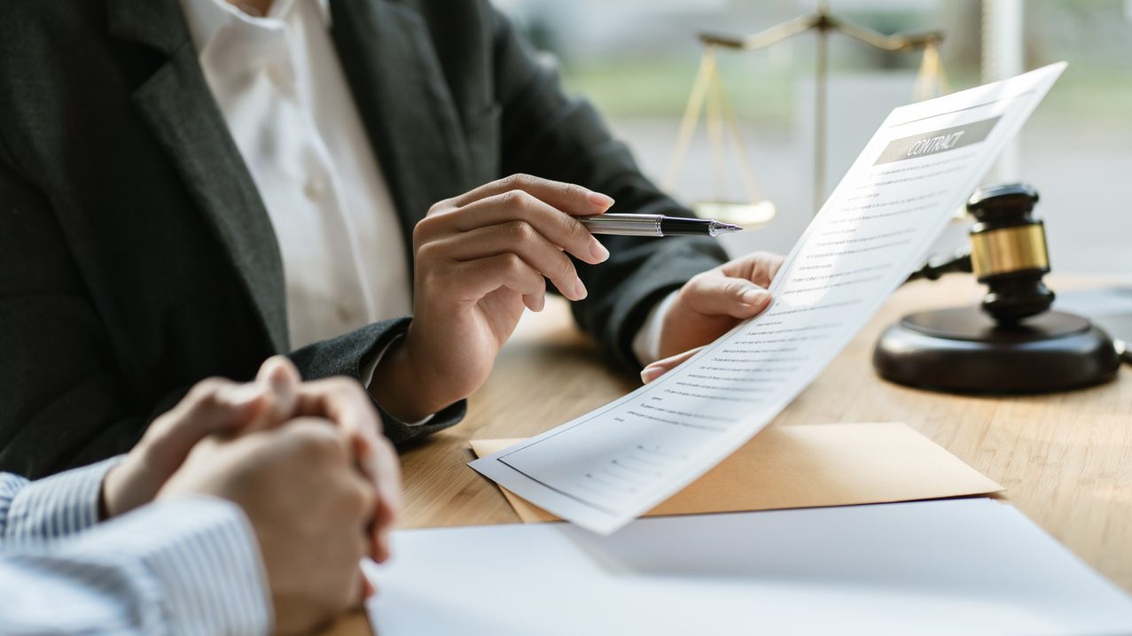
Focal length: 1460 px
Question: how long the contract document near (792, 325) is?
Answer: 30.0 cm

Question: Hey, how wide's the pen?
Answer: 1.1 cm

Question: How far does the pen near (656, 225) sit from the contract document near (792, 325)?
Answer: 10.8 cm

